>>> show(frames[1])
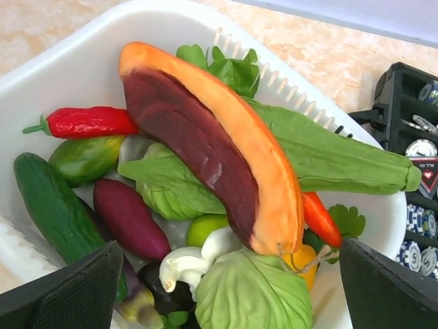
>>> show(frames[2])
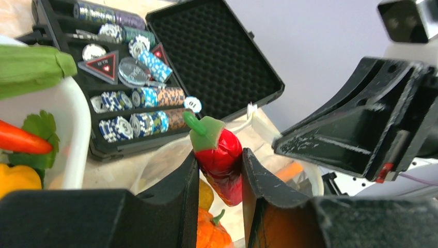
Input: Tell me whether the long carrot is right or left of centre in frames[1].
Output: right
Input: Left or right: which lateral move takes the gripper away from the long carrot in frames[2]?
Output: right
